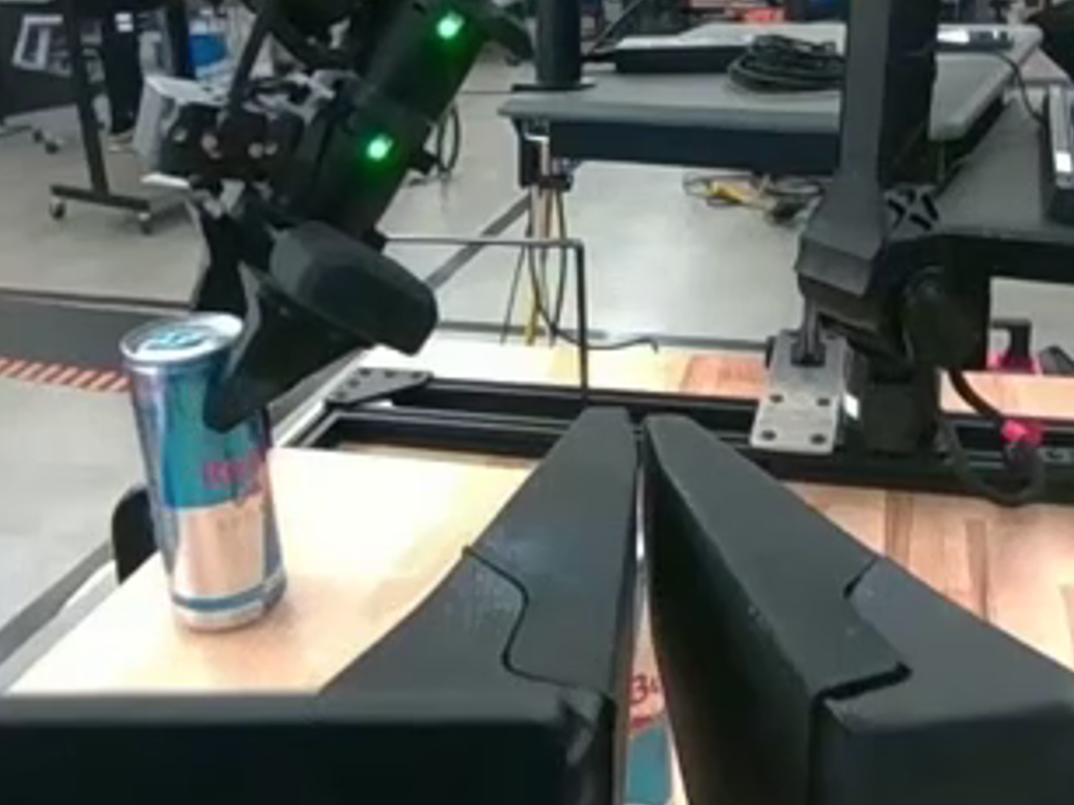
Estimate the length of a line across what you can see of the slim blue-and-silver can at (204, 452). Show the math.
Physical size ≈ 14.3 cm
Opposite edges: (182, 318), (233, 625)
Apparent size = √((233 - 182)² + (625 - 318)²) = 311 px
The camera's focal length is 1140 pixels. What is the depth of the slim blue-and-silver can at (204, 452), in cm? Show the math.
Depth = focal length · physical size / apparent size = 1140 · 14.3 / 311 = 52.4 cm
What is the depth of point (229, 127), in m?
0.44
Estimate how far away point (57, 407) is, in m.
2.85
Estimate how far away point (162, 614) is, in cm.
52.7
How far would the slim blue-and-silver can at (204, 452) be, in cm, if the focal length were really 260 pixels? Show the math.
Depth = focal length · physical size / apparent size = 260 · 14.3 / 311 = 12.0 cm
